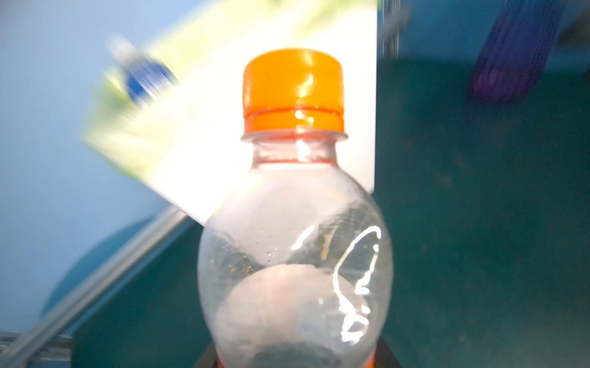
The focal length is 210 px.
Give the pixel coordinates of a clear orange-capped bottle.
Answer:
(293,223)

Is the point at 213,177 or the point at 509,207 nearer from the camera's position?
the point at 213,177

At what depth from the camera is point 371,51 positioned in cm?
20.5

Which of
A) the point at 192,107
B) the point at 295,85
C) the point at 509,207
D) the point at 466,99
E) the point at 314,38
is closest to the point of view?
the point at 295,85

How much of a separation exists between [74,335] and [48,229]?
0.251 meters

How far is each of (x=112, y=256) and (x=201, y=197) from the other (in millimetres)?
425

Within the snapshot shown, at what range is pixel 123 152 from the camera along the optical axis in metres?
0.139

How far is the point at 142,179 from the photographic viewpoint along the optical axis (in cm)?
15.5

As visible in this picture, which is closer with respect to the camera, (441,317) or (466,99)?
(441,317)

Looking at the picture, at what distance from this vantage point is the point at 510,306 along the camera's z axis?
251mm

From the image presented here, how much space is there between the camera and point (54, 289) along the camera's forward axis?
416 millimetres

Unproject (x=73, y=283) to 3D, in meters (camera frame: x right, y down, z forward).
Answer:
(-0.462, 0.173, 0.434)

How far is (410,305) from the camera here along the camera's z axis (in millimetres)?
283

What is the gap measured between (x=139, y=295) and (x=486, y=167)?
0.706 meters

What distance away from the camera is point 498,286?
26.3 cm

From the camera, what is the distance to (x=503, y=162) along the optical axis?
0.340 metres

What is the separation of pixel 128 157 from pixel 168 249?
1.332ft

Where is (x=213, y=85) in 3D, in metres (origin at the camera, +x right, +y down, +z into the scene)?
(-0.055, -0.072, 0.144)
